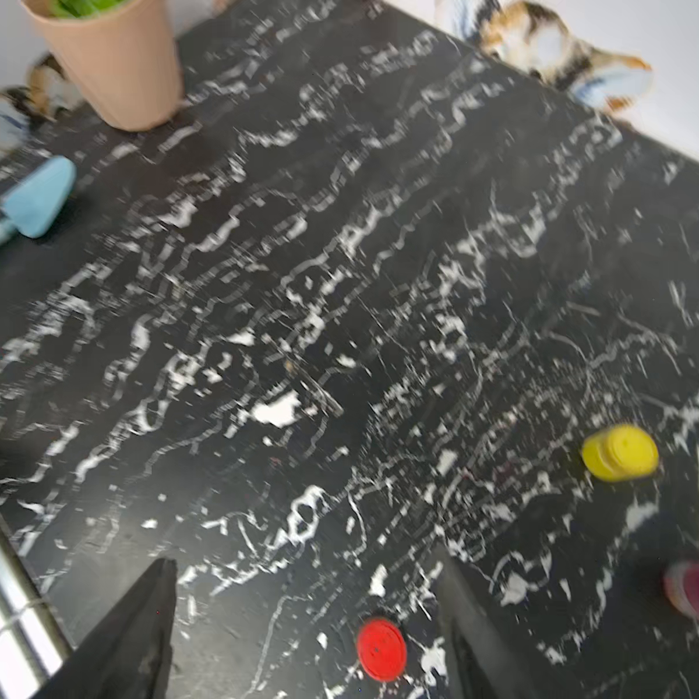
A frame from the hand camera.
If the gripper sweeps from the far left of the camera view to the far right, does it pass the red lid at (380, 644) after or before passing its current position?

after

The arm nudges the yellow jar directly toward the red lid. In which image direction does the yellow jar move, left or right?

left

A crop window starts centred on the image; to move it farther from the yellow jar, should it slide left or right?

left

